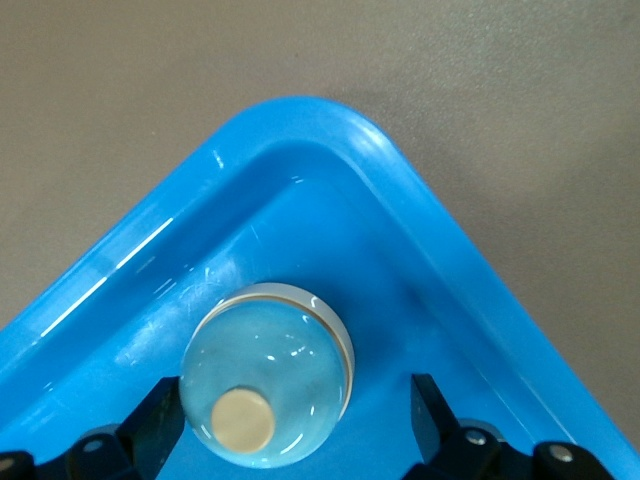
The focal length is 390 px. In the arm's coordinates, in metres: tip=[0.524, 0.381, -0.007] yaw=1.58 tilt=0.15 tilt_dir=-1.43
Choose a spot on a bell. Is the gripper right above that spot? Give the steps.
Bell: pixel (267, 385)
Going straight down, the gripper lands at: (296, 382)
Offset right in the image ≈ 0.000 m
Offset up in the image ≈ 0.022 m
Image right, in the arm's axes = (cos(yaw), sin(yaw)) = (cos(1.58), sin(1.58)) = (-0.009, 1.000)
Image up, in the arm's axes = (-sin(yaw), cos(yaw)) = (-1.000, -0.009)
Move = offset right × image right + offset up × image up = 0.000 × (-0.009, 1.000) + 0.022 × (-1.000, -0.009) = (-0.022, 0.000) m
New position = tip + move = (0.524, 0.381) + (-0.022, 0.000) = (0.502, 0.381) m
Length of the move = √((-0.022)² + 0.000²) = 0.022 m
Lined up (within 0.02 m)? 0.022 ≥ 0.02, so no
